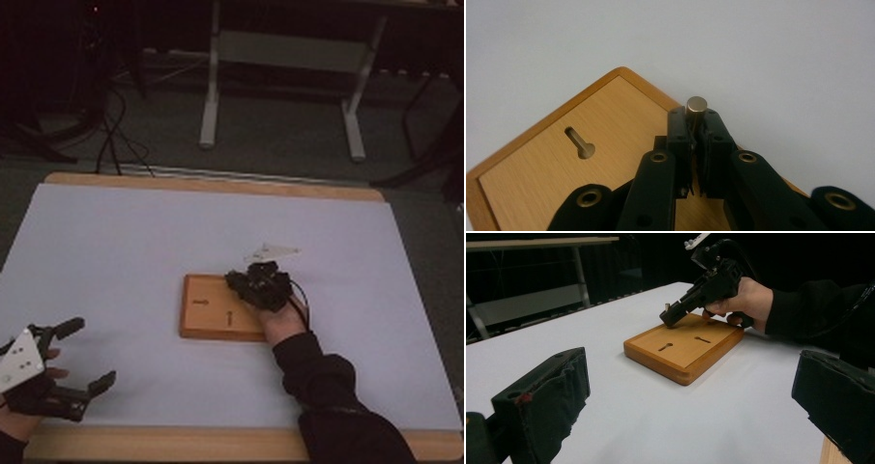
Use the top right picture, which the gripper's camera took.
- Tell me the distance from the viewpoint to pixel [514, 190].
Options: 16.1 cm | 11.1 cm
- 11.1 cm
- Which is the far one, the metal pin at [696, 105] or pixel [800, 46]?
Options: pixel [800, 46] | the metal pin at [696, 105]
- pixel [800, 46]
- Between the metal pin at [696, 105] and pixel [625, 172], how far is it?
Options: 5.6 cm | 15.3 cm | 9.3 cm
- 5.6 cm
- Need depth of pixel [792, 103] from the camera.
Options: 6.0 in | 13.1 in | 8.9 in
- 6.0 in
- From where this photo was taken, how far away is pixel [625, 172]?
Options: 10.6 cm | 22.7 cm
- 10.6 cm
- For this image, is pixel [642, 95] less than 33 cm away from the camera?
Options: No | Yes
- Yes
